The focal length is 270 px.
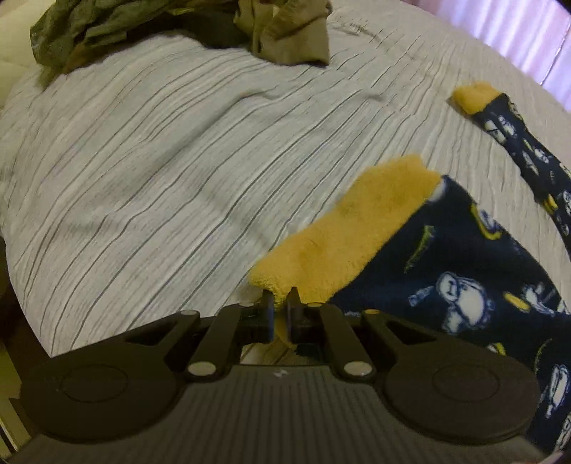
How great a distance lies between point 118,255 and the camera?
0.580 feet

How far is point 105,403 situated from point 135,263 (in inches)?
6.03

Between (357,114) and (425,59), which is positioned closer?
(357,114)

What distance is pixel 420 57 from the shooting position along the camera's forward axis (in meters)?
0.414

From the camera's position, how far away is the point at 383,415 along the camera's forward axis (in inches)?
1.67

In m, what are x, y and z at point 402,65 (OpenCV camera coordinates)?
(0.219, -0.293, 0.378)

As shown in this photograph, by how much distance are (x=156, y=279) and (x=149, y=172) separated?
0.097 m

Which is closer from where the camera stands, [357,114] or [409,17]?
[357,114]

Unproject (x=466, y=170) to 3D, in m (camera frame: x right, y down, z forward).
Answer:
(0.225, -0.069, 0.260)

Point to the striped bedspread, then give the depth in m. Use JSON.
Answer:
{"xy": [160, 160], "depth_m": 0.216}

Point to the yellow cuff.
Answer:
[342, 235]

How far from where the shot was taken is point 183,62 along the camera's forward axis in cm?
24.3

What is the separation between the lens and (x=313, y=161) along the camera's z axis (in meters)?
0.234

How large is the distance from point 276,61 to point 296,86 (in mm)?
51

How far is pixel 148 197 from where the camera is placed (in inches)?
7.94

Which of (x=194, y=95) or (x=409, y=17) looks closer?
(x=194, y=95)

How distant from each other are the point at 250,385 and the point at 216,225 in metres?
0.153

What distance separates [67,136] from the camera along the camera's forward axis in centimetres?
20.9

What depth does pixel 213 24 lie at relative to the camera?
0.252 metres
